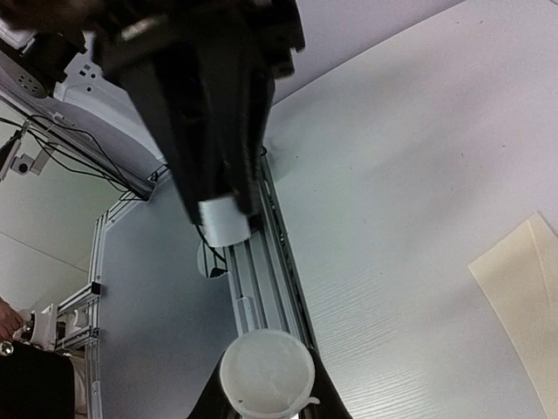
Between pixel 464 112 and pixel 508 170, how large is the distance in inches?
4.58

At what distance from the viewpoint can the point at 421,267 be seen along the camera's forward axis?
31.4 centimetres

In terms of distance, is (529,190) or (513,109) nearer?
(529,190)

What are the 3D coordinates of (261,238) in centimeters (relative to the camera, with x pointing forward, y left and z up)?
(44.9, 1.6, -4.3)

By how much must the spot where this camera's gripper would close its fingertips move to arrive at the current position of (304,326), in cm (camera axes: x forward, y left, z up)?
(26.5, -4.1, -9.5)

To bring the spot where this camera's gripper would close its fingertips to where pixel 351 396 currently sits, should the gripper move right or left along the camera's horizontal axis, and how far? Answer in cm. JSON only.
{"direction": "right", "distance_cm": 9.1}

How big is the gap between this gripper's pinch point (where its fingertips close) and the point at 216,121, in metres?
0.097

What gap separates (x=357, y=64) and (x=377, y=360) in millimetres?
511

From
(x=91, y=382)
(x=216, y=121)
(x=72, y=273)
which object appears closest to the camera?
(x=216, y=121)

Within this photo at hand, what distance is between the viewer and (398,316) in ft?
0.999

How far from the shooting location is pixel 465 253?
291mm

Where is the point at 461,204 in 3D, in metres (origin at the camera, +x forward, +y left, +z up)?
(0.316, -0.230, 0.007)

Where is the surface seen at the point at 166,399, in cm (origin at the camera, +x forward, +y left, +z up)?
(41.2, 17.7, -31.5)

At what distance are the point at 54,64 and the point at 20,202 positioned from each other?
4.133 ft

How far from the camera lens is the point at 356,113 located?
1.546ft

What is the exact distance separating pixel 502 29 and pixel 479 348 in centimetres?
53.5

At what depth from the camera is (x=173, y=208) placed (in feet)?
2.043

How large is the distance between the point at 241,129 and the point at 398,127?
365mm

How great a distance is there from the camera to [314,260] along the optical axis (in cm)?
39.9

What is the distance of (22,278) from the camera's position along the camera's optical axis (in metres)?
1.444

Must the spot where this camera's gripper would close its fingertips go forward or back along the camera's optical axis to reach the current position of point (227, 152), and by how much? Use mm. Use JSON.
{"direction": "forward", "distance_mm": 36}

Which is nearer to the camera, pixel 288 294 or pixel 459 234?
pixel 459 234

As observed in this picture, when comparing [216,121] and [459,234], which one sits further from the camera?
[459,234]

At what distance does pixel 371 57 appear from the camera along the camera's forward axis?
511 millimetres

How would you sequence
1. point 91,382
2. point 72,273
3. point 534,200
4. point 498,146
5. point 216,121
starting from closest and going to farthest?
point 216,121
point 534,200
point 498,146
point 91,382
point 72,273

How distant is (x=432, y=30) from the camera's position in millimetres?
457

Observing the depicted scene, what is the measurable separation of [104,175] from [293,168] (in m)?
0.453
